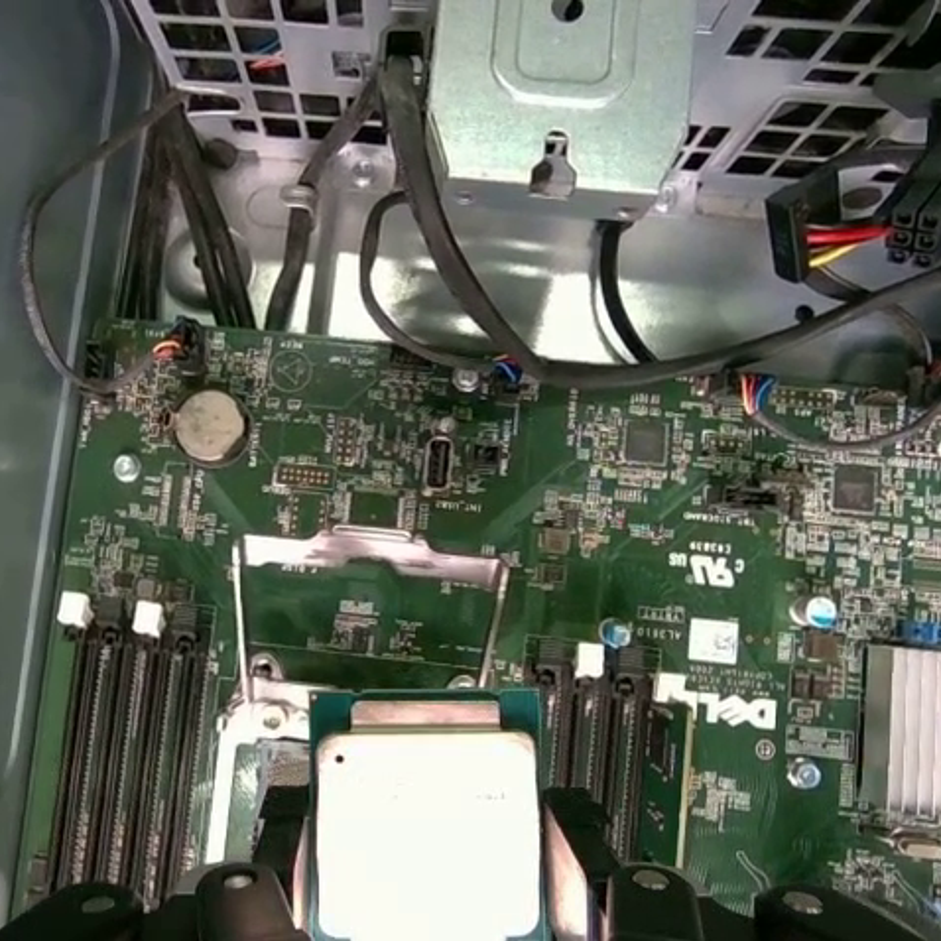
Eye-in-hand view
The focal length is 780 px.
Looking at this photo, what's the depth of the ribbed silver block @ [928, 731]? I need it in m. The ribbed silver block @ [928, 731] sits about 0.200m away.
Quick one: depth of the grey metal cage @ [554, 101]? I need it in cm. 14.4cm.
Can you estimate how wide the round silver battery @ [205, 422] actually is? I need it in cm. I'd say 2.1cm.
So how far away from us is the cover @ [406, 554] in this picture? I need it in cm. Looks like 21.7cm.
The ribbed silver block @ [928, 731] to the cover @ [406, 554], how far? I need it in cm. 14.3cm
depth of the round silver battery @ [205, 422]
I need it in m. Estimated at 0.219m.
